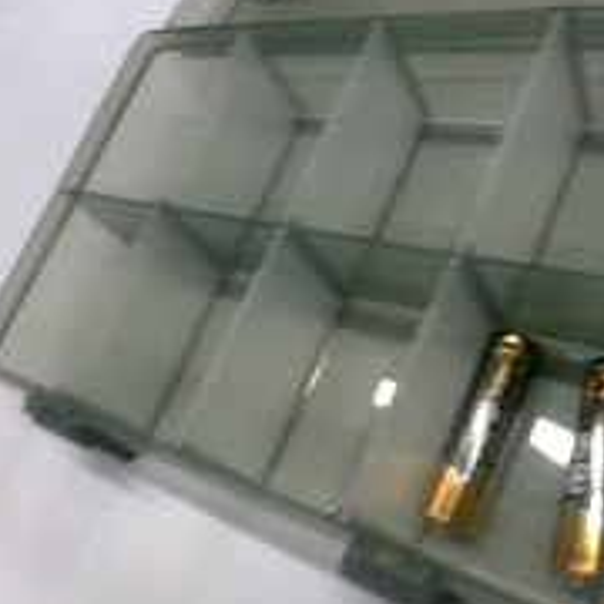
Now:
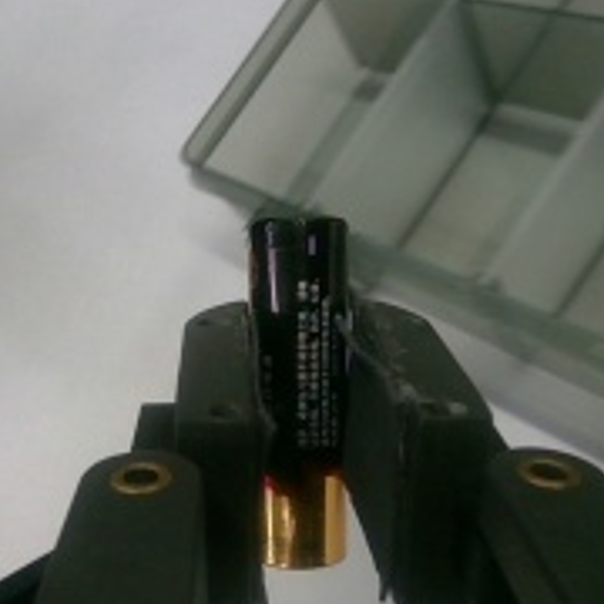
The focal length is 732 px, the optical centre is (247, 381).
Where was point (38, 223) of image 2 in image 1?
out of view
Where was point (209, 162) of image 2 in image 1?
out of view
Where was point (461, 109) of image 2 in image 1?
[198, 280]
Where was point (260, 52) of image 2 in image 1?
[28, 257]
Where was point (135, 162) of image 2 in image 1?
out of view
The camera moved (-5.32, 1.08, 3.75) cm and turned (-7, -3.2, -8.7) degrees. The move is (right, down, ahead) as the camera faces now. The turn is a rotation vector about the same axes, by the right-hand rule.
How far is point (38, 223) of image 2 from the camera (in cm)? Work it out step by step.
Match in image 1: out of view, so can't triangulate
Depth: about 29.4 cm
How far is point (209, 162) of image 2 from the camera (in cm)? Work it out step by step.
Match in image 1: out of view, so can't triangulate
Depth: about 19.8 cm
